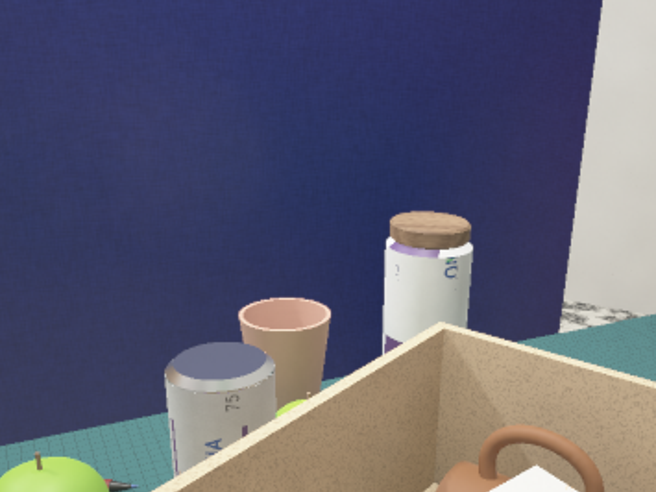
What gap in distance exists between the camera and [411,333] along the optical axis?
1.862ft

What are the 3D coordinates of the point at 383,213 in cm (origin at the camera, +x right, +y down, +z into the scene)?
(8.3, -4.2, 100.8)

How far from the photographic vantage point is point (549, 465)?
0.416 metres

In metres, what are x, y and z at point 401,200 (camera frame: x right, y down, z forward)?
(0.109, -0.061, 1.014)

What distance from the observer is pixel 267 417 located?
1.201 ft

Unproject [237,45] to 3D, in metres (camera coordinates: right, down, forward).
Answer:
(-0.096, -0.226, 0.878)

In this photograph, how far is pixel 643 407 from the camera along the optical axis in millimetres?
369

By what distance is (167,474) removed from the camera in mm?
505

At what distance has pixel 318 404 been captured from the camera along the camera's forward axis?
1.160ft

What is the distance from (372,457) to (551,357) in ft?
0.395

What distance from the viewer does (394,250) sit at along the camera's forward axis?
1.844 ft

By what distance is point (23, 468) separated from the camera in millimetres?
415

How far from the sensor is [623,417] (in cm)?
37.8
